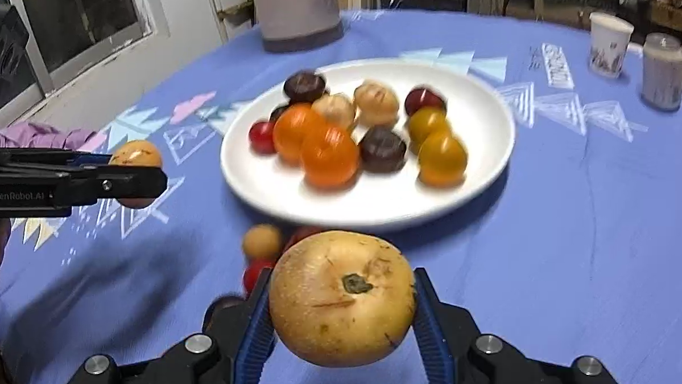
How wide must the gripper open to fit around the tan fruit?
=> around 45 mm
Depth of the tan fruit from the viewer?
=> around 96 mm
